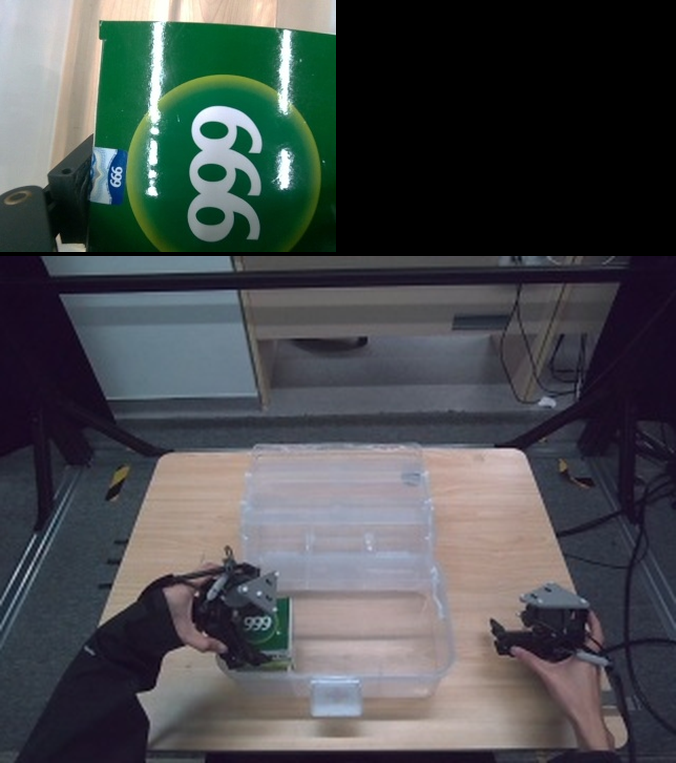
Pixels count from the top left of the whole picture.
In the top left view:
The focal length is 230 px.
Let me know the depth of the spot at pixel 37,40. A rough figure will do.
22 cm.
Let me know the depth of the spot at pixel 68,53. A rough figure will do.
22 cm.
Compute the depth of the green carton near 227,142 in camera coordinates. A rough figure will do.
7 cm.
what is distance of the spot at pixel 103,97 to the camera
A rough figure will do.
7 cm.
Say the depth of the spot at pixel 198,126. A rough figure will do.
7 cm.
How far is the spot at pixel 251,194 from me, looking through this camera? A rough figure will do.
7 cm.
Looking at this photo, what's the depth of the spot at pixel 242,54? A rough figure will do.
7 cm.
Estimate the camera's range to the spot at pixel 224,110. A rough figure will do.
7 cm.
